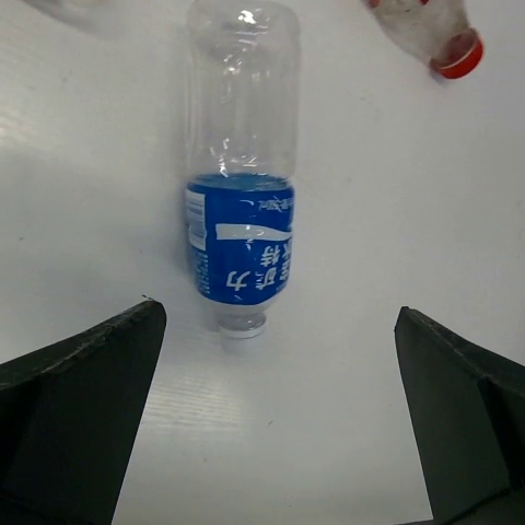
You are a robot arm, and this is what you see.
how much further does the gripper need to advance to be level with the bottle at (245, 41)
21.0cm in the pointing direction.
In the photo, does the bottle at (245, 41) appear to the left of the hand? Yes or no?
Yes.
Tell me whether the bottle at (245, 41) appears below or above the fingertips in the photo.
In the photo, the bottle at (245, 41) is above the fingertips.
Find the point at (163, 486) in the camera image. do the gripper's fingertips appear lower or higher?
The gripper's fingertips are higher in the camera image.
